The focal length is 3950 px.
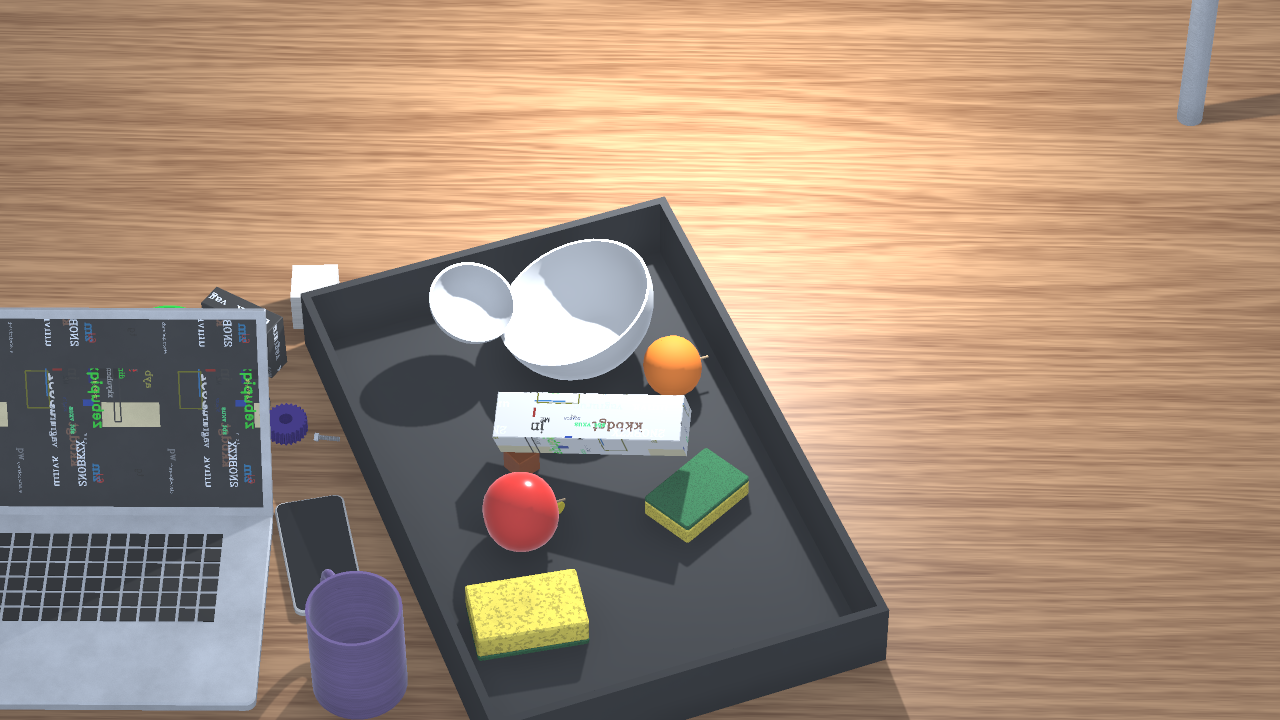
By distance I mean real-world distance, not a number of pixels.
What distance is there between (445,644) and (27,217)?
776mm

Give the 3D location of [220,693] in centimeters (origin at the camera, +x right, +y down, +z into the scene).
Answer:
(-40.1, 31.9, 378.0)

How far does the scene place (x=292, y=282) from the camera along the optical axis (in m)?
4.104

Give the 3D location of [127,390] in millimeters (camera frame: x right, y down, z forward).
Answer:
(-503, 30, 3882)

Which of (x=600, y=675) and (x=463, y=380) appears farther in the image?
(x=463, y=380)

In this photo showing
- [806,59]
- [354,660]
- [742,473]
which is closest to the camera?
[354,660]

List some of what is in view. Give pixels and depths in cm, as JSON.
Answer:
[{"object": "bowl", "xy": [580, 309], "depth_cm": 411.5}, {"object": "gear", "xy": [288, 424], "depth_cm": 401.0}]

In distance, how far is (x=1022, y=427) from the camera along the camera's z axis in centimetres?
402.7

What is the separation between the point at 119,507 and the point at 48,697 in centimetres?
23.8

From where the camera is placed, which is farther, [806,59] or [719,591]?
[806,59]

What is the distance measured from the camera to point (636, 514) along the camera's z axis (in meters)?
3.945

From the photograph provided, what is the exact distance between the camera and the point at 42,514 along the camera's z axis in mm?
3934

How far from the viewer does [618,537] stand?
3924mm

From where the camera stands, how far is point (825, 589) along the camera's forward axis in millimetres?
3878

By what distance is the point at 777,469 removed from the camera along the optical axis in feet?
13.057

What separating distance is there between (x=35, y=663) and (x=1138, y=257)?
1.242 metres

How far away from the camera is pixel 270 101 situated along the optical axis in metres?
4.360

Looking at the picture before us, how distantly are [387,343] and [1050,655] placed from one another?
778 mm
